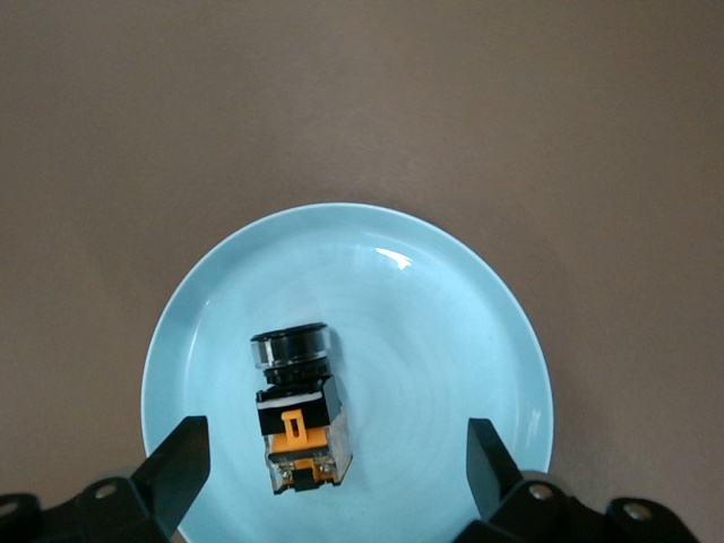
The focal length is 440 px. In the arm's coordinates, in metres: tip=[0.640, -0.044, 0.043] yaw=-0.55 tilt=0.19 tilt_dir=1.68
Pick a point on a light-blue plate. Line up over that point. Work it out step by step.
Light-blue plate: at (453, 338)
Spot straight below the gripper: (355, 412)
Offset right in the image ≈ 0.046 m
Offset up in the image ≈ 0.035 m
Image right, in the arm's axes = (cos(yaw), sin(yaw)) = (cos(-0.55), sin(-0.55)) = (0.853, -0.523)
Image up, in the arm's axes = (-sin(yaw), cos(yaw)) = (0.523, 0.853)
Move = offset right × image right + offset up × image up = 0.046 × (0.853, -0.523) + 0.035 × (0.523, 0.853) = (0.058, 0.006) m
Goal = tip + move = (0.640, -0.044) + (0.058, 0.006) = (0.698, -0.038) m
Distance to move = √(0.058² + 0.006²) = 0.058 m
Lined up before moving (within 0.02 m)? 0.058 ≥ 0.02, so no
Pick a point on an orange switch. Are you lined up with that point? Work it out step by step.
Orange switch: at (295, 412)
Spot straight below the gripper: (355, 412)
Offset right in the image ≈ -0.020 m
Offset up in the image ≈ 0.008 m
Image right, in the arm's axes = (cos(yaw), sin(yaw)) = (cos(-0.55), sin(-0.55)) = (0.853, -0.523)
Image up, in the arm's axes = (-sin(yaw), cos(yaw)) = (0.523, 0.853)
Move = offset right × image right + offset up × image up = -0.020 × (0.853, -0.523) + 0.008 × (0.523, 0.853) = (-0.013, 0.017) m
Goal = tip + move = (0.640, -0.044) + (-0.013, 0.017) = (0.627, -0.027) m
Distance to move = √((-0.013)² + 0.017²) = 0.021 m
Lined up (within 0.02 m)? 0.021 ≥ 0.02, so no
